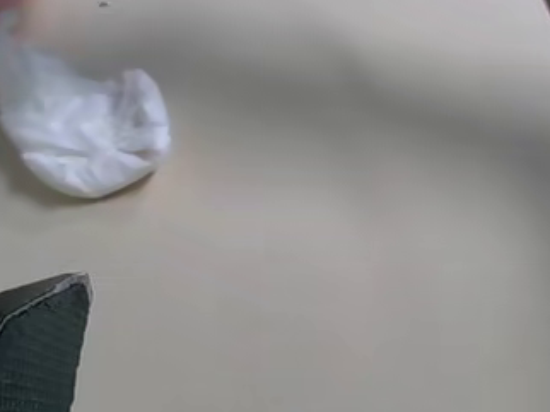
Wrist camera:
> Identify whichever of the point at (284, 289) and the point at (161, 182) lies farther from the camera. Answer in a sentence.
Between the point at (284, 289) and the point at (161, 182), the more distant from the lens is the point at (161, 182).
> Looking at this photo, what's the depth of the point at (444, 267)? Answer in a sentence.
Looking through the camera, the point at (444, 267) is about 24.8 centimetres away.
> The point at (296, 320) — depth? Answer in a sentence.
Along the camera's viewing axis, the point at (296, 320) is 22.6 centimetres out.
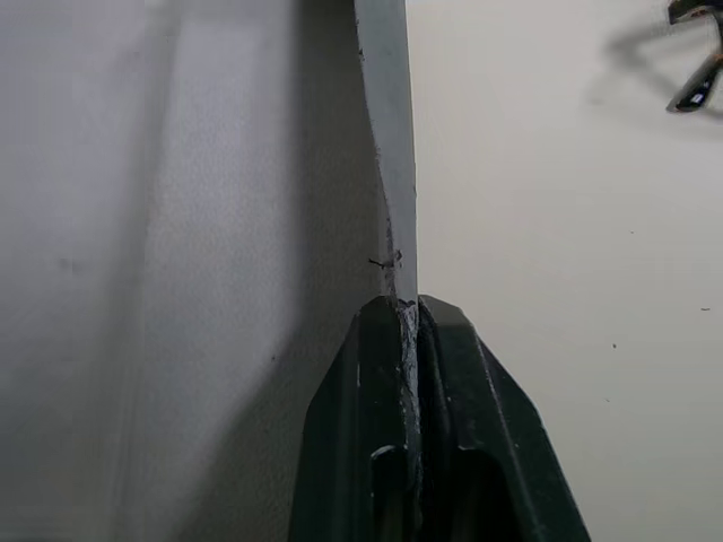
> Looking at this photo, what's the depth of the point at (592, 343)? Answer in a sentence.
Looking through the camera, the point at (592, 343) is about 10.7 centimetres away.
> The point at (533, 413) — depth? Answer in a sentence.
Along the camera's viewing axis, the point at (533, 413) is 6.3 centimetres out.
